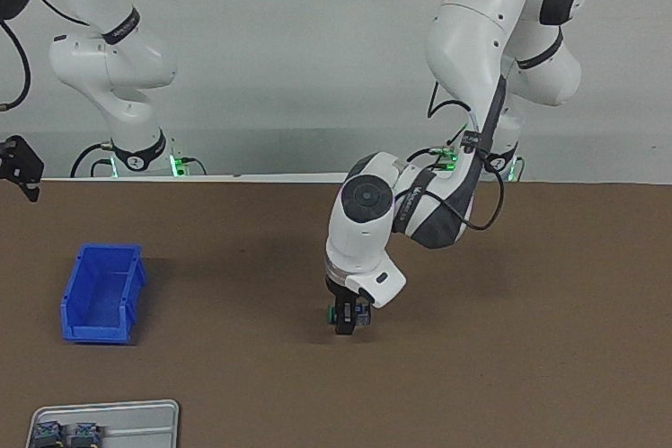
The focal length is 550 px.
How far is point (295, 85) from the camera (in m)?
1.749
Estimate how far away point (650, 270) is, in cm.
111.5
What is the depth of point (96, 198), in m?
1.207
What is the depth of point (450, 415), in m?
0.929
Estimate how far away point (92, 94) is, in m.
1.133
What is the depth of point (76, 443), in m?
0.864
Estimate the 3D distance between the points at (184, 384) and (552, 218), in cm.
83.5
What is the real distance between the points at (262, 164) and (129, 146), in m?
0.810
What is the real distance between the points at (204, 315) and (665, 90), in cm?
173.6
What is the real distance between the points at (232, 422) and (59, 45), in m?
0.799
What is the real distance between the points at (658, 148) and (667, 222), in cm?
102.7
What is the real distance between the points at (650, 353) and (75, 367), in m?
1.031
